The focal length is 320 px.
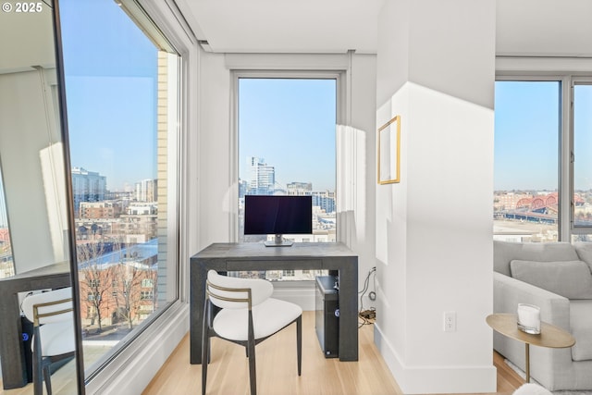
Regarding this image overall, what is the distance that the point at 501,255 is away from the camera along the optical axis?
2.71m

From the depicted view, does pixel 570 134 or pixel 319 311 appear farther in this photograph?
pixel 570 134

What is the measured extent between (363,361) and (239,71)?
9.65 ft

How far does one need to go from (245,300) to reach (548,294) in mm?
1887

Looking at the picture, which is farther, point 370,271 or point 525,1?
point 370,271

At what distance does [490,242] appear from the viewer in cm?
199

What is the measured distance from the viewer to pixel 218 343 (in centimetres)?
263

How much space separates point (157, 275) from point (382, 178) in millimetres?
1880

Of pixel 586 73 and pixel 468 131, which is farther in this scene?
pixel 586 73

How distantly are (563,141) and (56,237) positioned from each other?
439 centimetres

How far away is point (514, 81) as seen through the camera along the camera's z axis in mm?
3439

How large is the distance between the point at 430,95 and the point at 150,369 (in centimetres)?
248

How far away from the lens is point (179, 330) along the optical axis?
2678 millimetres

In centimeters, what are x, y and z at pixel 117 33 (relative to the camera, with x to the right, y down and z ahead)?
(-106, -97, 190)

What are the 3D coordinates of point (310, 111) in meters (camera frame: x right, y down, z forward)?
(0.15, -0.92, 3.42)

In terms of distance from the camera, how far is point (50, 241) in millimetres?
1222

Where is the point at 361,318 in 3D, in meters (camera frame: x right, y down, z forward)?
(0.64, 1.18, 3.12)

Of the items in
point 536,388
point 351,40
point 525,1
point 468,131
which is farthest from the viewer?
point 351,40

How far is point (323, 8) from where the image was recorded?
2.45 meters

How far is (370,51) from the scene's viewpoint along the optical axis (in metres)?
3.18

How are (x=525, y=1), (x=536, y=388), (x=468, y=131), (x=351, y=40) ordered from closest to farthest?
(x=536, y=388) < (x=468, y=131) < (x=525, y=1) < (x=351, y=40)

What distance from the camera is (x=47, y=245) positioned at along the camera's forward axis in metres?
1.21

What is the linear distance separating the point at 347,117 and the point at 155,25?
1.88m
